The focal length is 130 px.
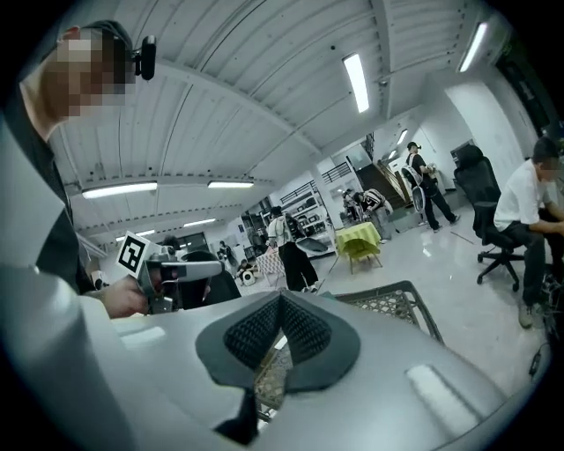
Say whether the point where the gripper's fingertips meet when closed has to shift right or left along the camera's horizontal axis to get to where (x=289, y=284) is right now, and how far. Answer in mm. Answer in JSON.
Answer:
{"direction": "right", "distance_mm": 129}

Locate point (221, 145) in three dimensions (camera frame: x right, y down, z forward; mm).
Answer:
(-1067, -1419, 2028)

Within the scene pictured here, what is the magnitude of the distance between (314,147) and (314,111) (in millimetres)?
992

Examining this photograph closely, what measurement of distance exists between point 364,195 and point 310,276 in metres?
2.04

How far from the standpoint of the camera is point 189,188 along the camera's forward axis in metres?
2.77

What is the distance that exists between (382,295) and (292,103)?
255.2cm

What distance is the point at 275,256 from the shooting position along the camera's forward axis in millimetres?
2756

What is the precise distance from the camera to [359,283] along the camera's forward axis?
1.67 metres

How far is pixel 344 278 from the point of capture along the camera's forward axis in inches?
78.74

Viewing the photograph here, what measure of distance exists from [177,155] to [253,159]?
162.1cm

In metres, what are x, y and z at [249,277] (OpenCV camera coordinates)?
(-0.992, 1.614, 3.892)

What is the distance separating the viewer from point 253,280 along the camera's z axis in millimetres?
3826

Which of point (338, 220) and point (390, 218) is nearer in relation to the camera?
point (390, 218)

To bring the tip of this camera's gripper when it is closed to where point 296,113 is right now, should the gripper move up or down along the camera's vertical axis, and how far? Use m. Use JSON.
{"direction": "up", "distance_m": 2.011}

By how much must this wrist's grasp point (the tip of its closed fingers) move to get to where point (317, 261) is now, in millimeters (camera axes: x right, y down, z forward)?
(980, 912, 3379)

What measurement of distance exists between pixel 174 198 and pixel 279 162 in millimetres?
2934

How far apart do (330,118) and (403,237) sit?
116.57 inches

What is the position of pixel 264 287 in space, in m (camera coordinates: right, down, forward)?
(-0.435, 1.572, 3.180)

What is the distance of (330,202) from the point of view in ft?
11.76

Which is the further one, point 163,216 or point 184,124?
point 163,216

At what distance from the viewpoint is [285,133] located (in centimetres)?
236.8

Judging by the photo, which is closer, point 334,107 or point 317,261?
point 334,107

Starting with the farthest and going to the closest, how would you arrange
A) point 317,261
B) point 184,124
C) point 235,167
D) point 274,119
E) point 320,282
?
point 317,261
point 235,167
point 320,282
point 274,119
point 184,124

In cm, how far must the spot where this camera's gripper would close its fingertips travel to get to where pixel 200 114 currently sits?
218.3

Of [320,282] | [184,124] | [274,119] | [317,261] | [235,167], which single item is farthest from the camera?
[317,261]

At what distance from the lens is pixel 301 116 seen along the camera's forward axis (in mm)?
2014

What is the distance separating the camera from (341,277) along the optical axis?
2.07 m
